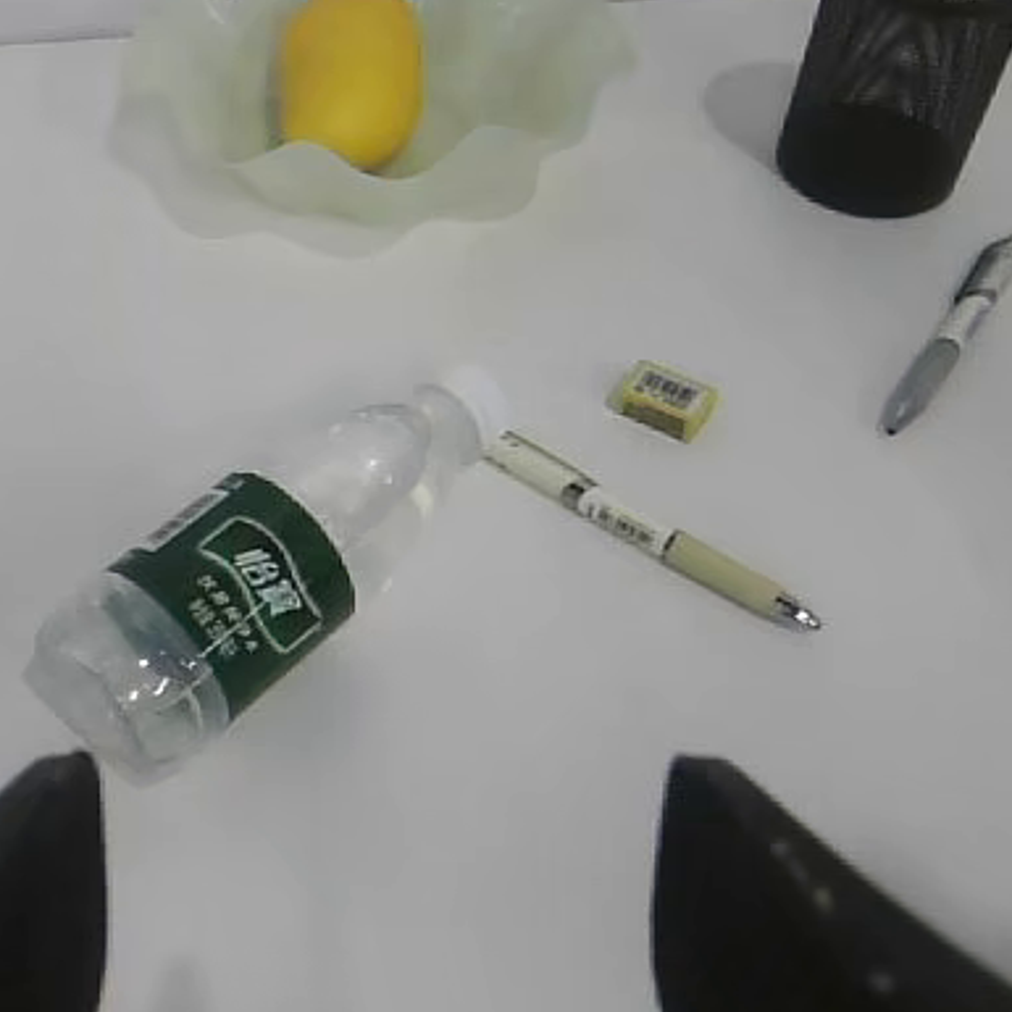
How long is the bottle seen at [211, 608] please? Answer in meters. That's around 0.175 meters.
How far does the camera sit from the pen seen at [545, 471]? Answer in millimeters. 460 millimeters.
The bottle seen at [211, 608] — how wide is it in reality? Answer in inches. That'd be about 2.2 inches.
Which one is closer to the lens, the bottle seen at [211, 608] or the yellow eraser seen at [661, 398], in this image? I'd say the bottle.
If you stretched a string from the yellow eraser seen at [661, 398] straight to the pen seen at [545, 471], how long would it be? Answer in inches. My estimate is 2.2 inches.
